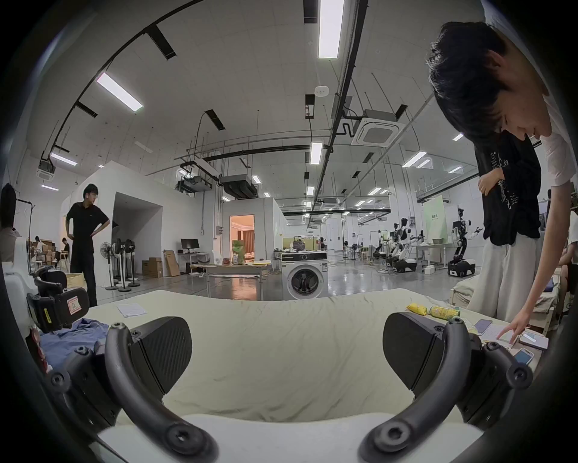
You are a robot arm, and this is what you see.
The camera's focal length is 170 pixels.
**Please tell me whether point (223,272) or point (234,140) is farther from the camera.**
Point (234,140) lies farther out.

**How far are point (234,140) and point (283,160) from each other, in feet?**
roughly 9.1 feet

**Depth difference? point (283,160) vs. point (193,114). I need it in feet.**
Estimated 12.6 feet.

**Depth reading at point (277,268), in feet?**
Roughly 22.2 feet from the viewpoint.

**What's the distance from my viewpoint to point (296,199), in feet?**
30.2 feet.

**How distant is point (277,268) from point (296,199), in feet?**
About 13.6 feet, straight-line.

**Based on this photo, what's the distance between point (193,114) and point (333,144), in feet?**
About 18.7 feet, straight-line.

